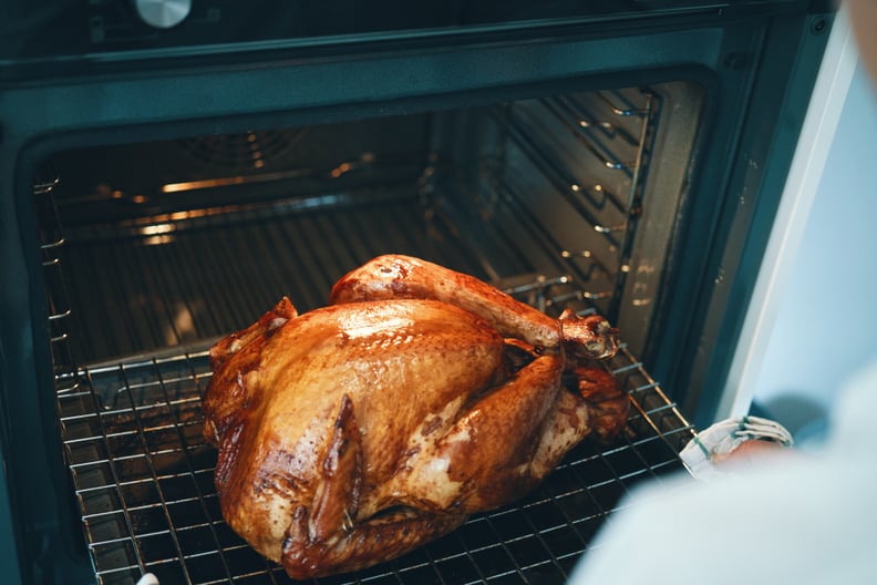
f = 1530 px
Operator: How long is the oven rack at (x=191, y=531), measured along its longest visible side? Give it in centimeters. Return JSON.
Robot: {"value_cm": 43.7}
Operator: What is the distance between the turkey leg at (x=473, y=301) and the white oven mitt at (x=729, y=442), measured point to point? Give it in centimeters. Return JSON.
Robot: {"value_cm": 24.5}
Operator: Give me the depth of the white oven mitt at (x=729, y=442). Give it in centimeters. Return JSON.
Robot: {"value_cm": 118.2}
